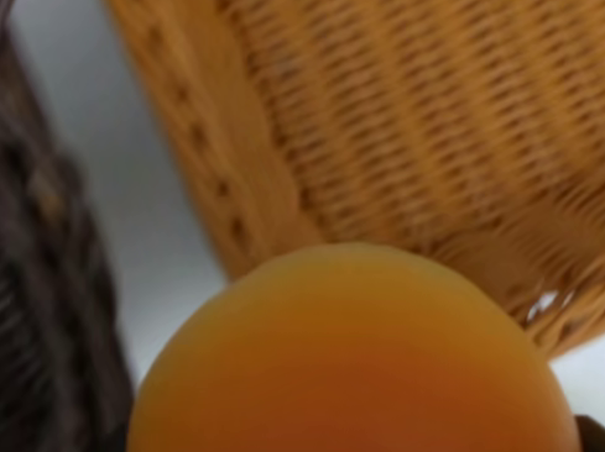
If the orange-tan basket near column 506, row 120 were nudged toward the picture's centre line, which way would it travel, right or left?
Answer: left
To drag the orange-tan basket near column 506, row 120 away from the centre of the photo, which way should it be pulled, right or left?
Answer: right
